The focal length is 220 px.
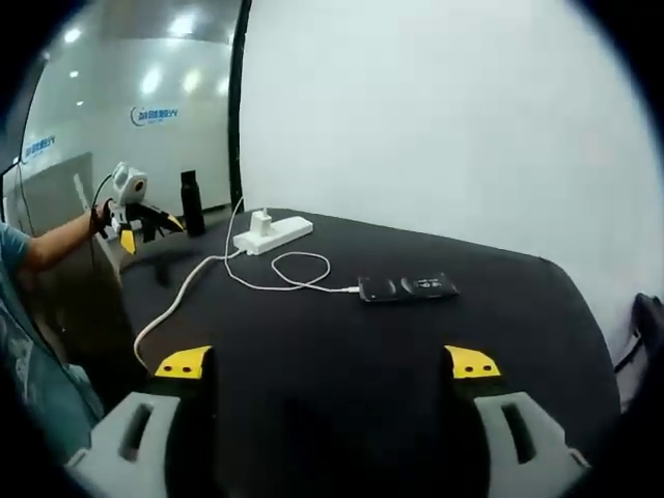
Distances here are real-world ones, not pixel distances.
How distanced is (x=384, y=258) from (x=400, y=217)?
25.8 cm

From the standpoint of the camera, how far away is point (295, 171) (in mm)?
843

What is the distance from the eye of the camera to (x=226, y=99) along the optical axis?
0.881 metres

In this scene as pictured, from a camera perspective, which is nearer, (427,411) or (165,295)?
(427,411)

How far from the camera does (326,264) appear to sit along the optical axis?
43.7cm

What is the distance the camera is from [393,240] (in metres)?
0.557

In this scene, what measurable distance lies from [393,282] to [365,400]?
222 millimetres

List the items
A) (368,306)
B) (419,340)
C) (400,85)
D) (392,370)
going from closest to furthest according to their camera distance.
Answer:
1. (392,370)
2. (419,340)
3. (368,306)
4. (400,85)

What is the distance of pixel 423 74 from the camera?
0.443 metres

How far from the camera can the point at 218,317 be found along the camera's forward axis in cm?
27.1

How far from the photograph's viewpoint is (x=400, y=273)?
15.42 inches

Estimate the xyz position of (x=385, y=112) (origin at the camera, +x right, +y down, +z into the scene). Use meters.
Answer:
(0.168, -0.417, 0.561)

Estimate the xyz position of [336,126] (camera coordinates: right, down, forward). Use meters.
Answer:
(0.022, -0.425, 0.673)

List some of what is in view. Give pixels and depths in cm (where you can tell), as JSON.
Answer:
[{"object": "dark phone", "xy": [408, 287], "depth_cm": 33.8}, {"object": "cable", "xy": [296, 278]}]

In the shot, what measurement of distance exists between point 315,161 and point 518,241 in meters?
0.731

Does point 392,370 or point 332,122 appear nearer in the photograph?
point 392,370

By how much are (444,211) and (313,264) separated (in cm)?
40.8

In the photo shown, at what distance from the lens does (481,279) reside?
0.347 meters
